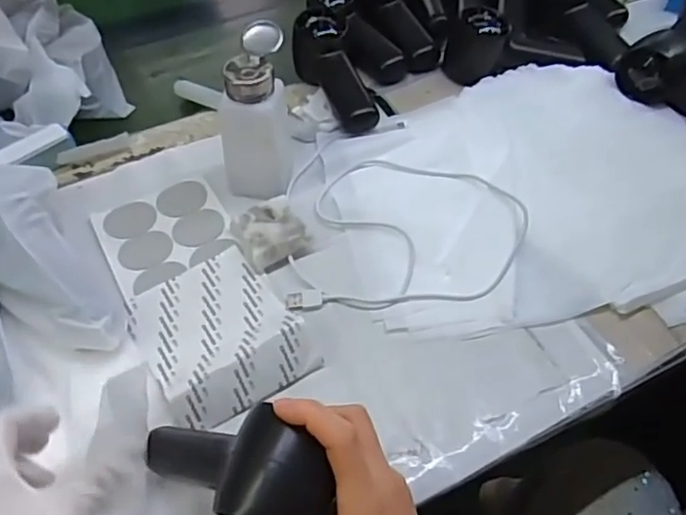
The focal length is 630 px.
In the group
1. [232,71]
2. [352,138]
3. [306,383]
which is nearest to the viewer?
[306,383]

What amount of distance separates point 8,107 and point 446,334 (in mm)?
504

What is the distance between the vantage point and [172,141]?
0.649 meters

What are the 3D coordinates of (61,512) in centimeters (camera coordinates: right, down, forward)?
(-14.7, 13.3, 32.5)

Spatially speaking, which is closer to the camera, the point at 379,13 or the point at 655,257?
the point at 655,257

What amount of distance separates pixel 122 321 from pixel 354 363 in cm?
18.5

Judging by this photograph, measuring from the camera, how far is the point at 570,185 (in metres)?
0.576

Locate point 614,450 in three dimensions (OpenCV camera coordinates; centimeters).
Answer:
(27.7, 19.7, 63.9)

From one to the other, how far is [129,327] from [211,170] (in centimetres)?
18.5

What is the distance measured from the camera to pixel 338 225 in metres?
0.571

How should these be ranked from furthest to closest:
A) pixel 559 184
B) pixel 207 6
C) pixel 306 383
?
pixel 207 6, pixel 559 184, pixel 306 383

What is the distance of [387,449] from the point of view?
0.440m

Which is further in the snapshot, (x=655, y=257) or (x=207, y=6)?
(x=207, y=6)

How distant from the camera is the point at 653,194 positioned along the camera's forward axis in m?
0.566

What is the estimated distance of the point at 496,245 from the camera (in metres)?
0.541

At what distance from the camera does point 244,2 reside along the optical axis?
1.140 metres

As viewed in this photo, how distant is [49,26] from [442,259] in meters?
0.516

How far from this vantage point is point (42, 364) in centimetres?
47.9

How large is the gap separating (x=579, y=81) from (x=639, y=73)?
0.060 meters

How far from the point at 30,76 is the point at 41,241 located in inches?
9.43

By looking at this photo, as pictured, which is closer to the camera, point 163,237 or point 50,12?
point 163,237

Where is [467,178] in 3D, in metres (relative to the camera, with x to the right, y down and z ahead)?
(0.120, -0.076, 0.600)

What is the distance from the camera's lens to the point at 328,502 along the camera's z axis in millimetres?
331
